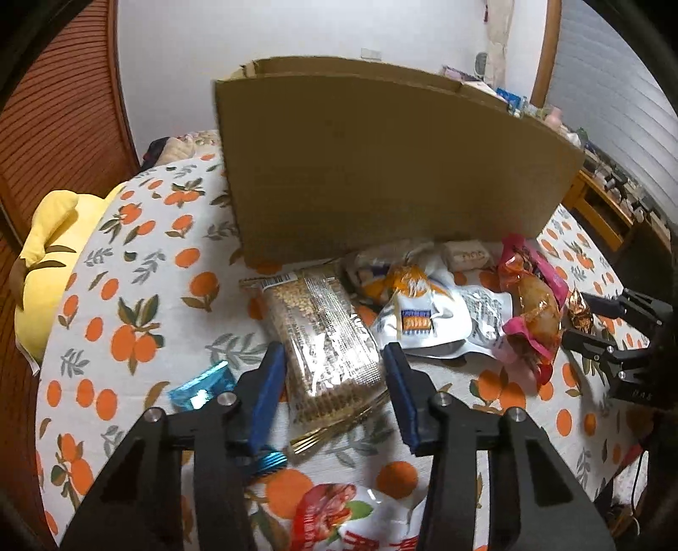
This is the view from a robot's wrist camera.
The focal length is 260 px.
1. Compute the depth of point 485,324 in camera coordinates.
~13.7cm
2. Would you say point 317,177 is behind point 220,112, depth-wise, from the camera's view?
Yes
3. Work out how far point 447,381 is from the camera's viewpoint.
~13.1cm
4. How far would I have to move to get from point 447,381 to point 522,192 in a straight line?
~16.2cm
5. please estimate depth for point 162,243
~18.1cm
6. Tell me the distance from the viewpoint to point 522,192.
~16.6cm
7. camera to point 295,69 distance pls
~23.5cm
